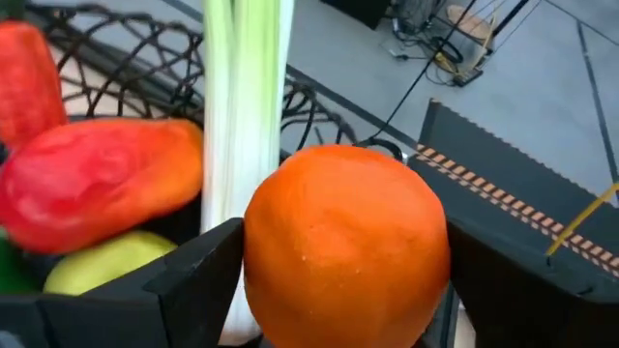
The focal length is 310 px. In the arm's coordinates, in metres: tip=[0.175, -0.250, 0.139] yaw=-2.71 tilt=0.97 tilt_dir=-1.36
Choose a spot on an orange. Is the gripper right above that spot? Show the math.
Orange: pixel (346, 246)
Where the gripper would land: (341, 228)
Gap right in the picture ≈ -0.008 m
Gap up in the picture ≈ -0.015 m
Picture right, in the arm's axes = (cos(yaw), sin(yaw)) = (cos(-2.71), sin(-2.71)) = (-0.908, -0.418)
Picture up, in the arm's axes = (-sin(yaw), cos(yaw)) = (0.418, -0.908)
Move = gap right × picture right + gap up × picture up = -0.008 × (-0.908, -0.418) + (-0.015) × (0.418, -0.908) = (0.001, 0.017) m
Goal = tip + move = (0.175, -0.250) + (0.001, 0.017) = (0.176, -0.233) m
Distance to move = √(0.001² + 0.017²) = 0.017 m
Lined up (within 0.02 m)? 0.017 < 0.02, so yes
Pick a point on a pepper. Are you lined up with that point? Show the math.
Pepper: pixel (103, 173)
Where the gripper would land: (341, 228)
Gap right in the picture ≈ -0.095 m
Gap up in the picture ≈ 0.034 m
Picture right, in the arm's axes = (cos(yaw), sin(yaw)) = (cos(-2.71), sin(-2.71)) = (-0.908, -0.418)
Picture up, in the arm's axes = (-sin(yaw), cos(yaw)) = (0.418, -0.908)
Move = gap right × picture right + gap up × picture up = -0.095 × (-0.908, -0.418) + 0.034 × (0.418, -0.908) = (0.100, 0.009) m
Goal = tip + move = (0.175, -0.250) + (0.100, 0.009) = (0.275, -0.241) m
Distance to move = √(0.100² + 0.009²) = 0.100 m
Lined up (within 0.02 m)? 0.100 ≥ 0.02, so no
